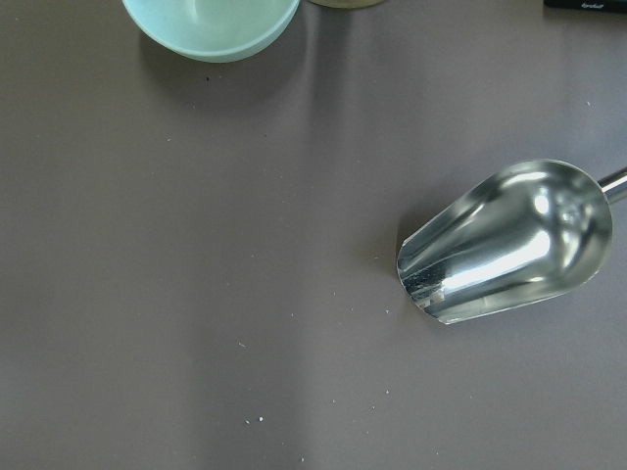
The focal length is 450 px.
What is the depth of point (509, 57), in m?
0.355
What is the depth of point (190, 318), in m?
0.364
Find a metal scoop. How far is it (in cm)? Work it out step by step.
Location: (525, 237)
Endpoints: (499, 173), (533, 301)
Size in pixels = √((533 − 499)² + (301 − 173)²) = 132 px
Actual size ≈ 9.7 cm
Distance from the camera = focal length × actual size / size in pixels = 450 × 9.7 / 132 = 33.1 cm
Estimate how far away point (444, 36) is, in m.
0.357
